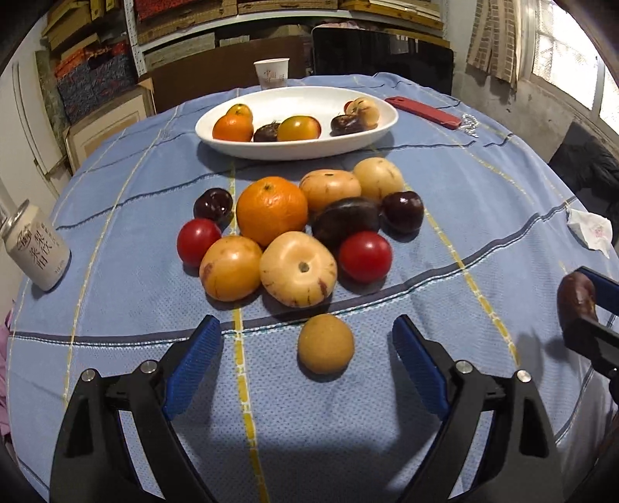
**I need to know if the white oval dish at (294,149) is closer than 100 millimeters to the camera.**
Nope

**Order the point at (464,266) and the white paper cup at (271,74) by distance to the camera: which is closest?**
The point at (464,266)

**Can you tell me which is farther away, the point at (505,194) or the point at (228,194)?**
The point at (505,194)

